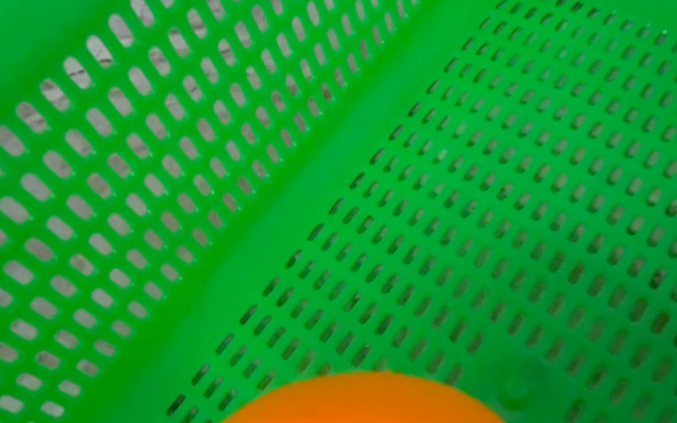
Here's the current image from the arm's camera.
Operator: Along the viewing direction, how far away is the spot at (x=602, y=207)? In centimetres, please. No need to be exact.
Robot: 18 cm
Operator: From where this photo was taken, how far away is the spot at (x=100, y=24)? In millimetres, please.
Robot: 141 mm
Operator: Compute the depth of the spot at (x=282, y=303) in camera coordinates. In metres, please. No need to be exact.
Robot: 0.19 m
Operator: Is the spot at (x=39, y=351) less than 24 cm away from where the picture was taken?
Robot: yes
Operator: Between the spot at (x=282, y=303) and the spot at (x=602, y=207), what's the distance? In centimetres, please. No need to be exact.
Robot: 11 cm
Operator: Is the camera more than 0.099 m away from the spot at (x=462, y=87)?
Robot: yes
